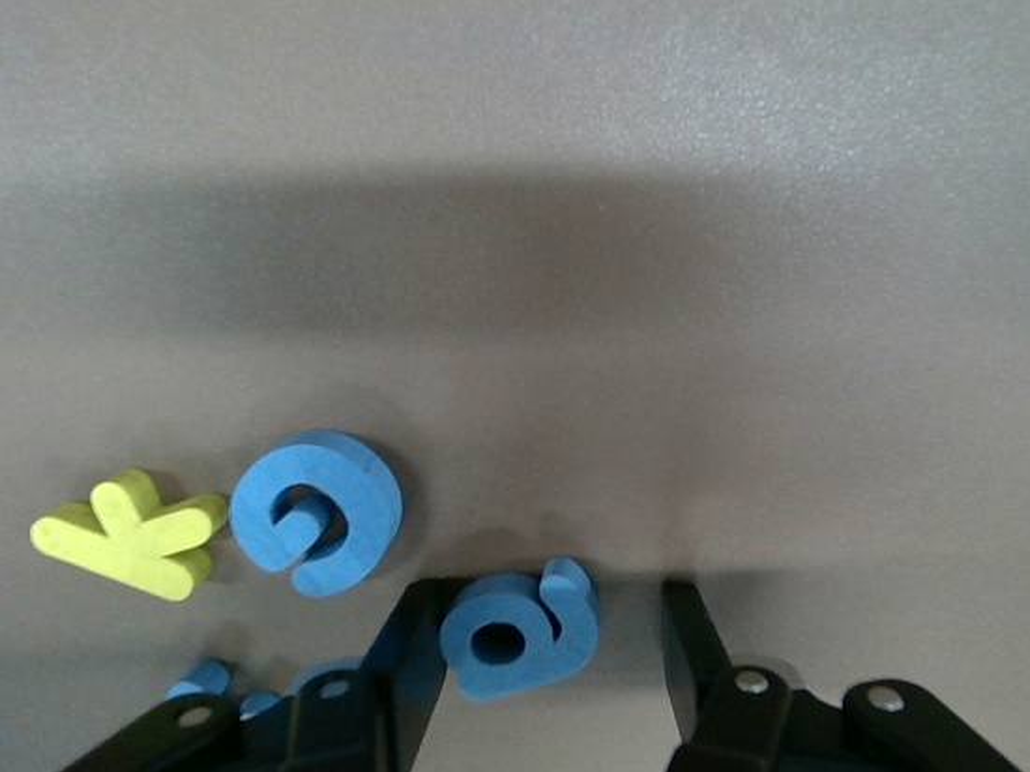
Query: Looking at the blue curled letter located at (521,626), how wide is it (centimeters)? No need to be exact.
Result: ~3 cm
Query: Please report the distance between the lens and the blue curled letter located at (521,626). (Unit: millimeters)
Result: ~146 mm
